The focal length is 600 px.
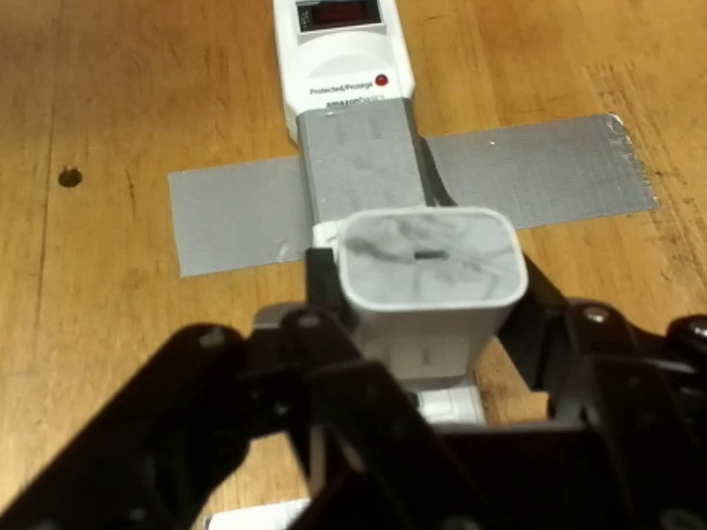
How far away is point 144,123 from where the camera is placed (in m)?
0.255

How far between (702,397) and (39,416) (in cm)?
19.7

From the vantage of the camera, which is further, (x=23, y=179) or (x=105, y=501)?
(x=23, y=179)

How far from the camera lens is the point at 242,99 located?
0.853 feet

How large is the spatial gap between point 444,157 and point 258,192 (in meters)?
0.077

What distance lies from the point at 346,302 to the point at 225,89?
0.159 m

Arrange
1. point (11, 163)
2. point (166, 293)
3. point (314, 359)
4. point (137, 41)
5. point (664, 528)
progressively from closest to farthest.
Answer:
point (664, 528) → point (314, 359) → point (166, 293) → point (11, 163) → point (137, 41)

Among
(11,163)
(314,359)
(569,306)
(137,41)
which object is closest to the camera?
(314,359)

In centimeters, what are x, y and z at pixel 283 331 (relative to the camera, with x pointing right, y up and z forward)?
(-1.4, -1.3, 12.1)

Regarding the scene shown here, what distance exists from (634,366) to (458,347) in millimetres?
57

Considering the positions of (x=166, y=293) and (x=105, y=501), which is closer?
(x=105, y=501)

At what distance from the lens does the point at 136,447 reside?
8.7cm

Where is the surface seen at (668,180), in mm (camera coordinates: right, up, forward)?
(126, 34, 247)

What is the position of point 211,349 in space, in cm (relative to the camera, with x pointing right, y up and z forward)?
(-2.6, -1.6, 11.1)

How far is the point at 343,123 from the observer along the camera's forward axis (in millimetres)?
222

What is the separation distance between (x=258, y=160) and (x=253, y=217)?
2.7cm

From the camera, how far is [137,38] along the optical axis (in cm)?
27.3

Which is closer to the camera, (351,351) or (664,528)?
(664,528)

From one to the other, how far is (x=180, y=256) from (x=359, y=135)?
0.269ft

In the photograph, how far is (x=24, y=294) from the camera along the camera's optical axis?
223 millimetres

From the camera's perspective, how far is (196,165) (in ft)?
0.809

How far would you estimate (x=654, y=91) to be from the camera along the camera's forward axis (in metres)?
0.264

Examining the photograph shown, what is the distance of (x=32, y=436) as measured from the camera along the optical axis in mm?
203
